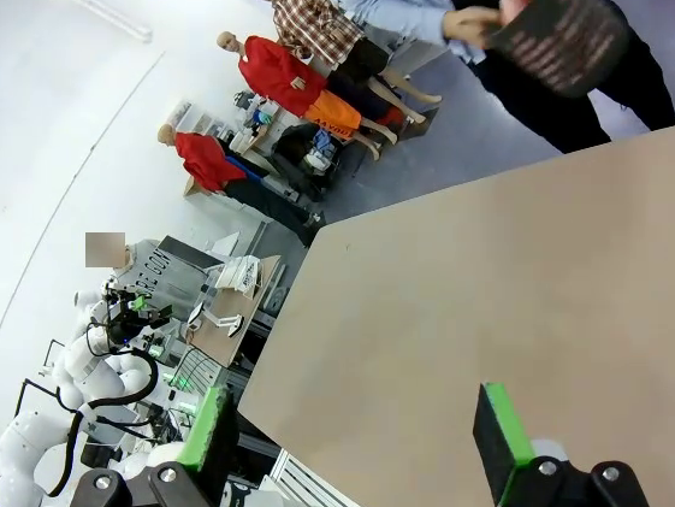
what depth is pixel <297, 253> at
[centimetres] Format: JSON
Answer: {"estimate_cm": 425.7}
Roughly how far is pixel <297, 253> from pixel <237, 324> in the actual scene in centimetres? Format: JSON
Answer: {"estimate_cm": 221.8}
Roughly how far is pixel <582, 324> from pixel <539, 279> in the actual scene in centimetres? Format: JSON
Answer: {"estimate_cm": 10.3}
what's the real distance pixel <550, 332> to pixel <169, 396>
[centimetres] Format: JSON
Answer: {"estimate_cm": 217.0}
